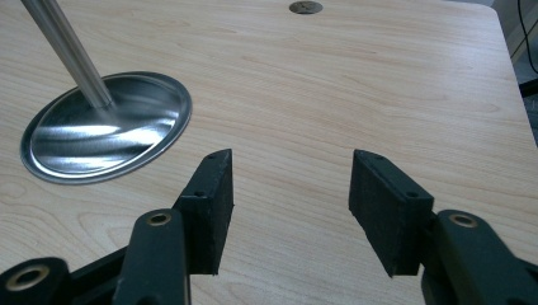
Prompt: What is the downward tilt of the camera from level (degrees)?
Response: ~49°

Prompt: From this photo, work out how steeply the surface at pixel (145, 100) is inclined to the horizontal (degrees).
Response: ~4°

